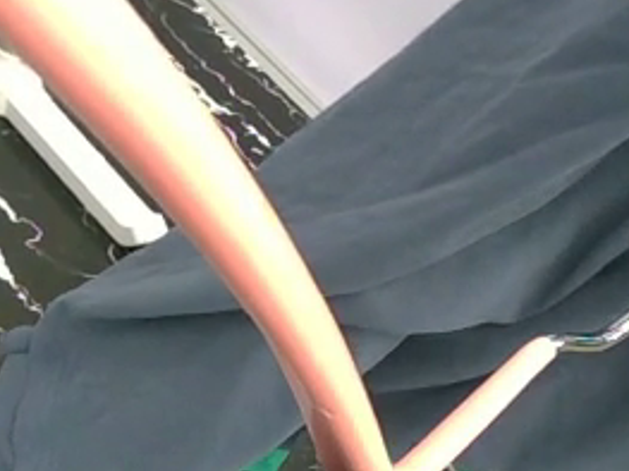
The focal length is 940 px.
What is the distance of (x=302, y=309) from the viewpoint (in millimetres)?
84

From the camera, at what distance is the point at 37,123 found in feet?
2.422

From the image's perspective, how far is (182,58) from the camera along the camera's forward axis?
0.923 meters

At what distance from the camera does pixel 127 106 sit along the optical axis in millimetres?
65

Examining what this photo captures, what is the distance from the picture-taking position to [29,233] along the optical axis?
27.05 inches

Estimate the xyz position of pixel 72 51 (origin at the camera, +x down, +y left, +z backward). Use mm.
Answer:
(-11, 15, -61)

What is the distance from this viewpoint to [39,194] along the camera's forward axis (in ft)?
2.347

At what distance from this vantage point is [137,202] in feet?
2.363

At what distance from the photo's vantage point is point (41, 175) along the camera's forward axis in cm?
73.1

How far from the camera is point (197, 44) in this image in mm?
953
